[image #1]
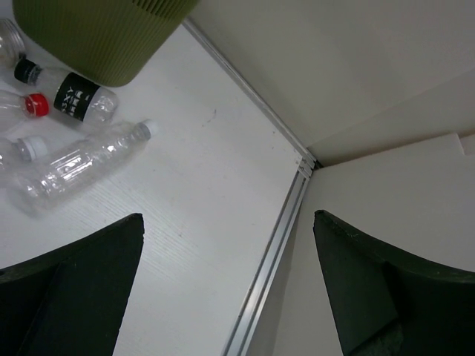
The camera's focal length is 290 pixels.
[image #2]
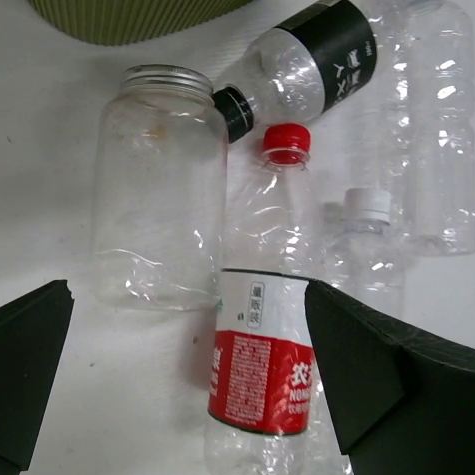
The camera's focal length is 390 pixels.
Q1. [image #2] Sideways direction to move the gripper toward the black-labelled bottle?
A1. right

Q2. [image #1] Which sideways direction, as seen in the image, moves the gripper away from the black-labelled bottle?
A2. right

